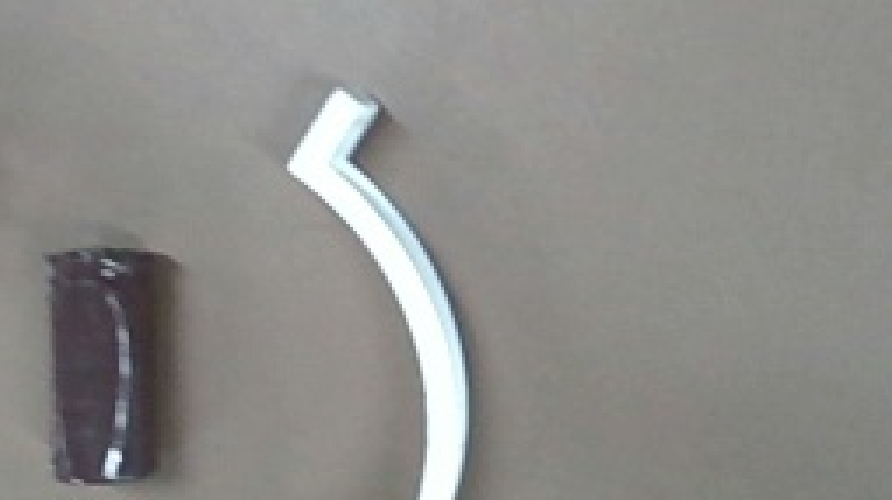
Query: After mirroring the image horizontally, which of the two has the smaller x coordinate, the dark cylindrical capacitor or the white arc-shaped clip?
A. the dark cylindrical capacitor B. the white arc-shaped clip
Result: B.
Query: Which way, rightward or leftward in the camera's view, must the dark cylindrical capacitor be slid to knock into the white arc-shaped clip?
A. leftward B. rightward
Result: B.
